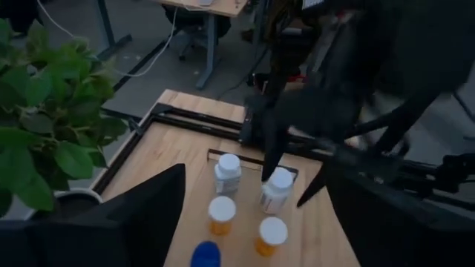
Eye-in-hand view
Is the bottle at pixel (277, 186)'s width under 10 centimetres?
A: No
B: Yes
B: Yes

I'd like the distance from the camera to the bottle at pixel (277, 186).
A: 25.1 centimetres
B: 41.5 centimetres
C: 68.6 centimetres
B: 41.5 centimetres

